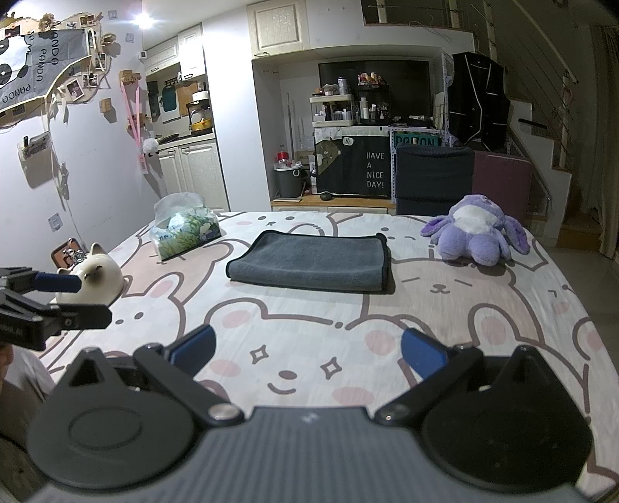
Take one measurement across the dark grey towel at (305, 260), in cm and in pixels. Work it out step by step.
Actual span ≈ 30.5 cm
Endpoints: (236, 259), (389, 263)
Span in pixels = √((389 - 236)² + (263 - 259)²) = 153 px
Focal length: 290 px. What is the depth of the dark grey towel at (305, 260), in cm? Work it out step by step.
Depth = focal length · actual span / span in pixels = 290 · 30.5 / 153 = 57.8 cm
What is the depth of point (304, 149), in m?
2.590
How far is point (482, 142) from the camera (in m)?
1.666
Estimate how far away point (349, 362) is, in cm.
36.0
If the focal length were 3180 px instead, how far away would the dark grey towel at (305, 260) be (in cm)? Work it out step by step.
Depth = focal length · actual span / span in pixels = 3180 · 30.5 / 153 = 633.9 cm
